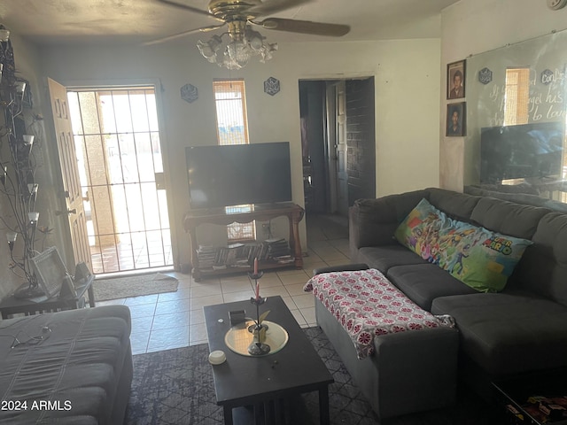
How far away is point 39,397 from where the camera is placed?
1.59 m

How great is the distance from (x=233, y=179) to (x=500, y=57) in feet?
8.61

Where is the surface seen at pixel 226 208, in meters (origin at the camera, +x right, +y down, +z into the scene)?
(-0.62, -0.04, 4.44)

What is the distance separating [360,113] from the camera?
203 inches

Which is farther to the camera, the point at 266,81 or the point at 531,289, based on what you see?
the point at 266,81

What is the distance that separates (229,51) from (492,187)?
2.26 meters

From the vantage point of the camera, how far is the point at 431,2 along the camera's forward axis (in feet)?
10.8

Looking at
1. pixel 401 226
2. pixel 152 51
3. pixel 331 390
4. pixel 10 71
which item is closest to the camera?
pixel 331 390

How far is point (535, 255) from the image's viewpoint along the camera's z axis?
2.38 m

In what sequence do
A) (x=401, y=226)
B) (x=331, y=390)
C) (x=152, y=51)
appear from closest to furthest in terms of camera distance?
(x=331, y=390) → (x=401, y=226) → (x=152, y=51)

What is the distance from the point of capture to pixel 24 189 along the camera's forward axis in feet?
9.58

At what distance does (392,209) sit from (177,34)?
86.9 inches

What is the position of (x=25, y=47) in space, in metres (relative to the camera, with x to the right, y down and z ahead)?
(-2.27, -1.45, 3.60)

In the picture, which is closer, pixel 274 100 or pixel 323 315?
pixel 323 315

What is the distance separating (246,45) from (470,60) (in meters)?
2.08

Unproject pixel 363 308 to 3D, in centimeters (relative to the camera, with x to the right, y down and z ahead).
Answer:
(45, 54, 231)

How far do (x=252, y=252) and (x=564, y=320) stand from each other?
2927 millimetres

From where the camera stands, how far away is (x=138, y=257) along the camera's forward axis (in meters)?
5.21

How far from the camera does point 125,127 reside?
5.21 metres

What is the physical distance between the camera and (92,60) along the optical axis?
4.07m

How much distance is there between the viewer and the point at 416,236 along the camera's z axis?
3.23m

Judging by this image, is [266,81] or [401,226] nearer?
[401,226]

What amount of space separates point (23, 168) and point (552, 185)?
3592mm
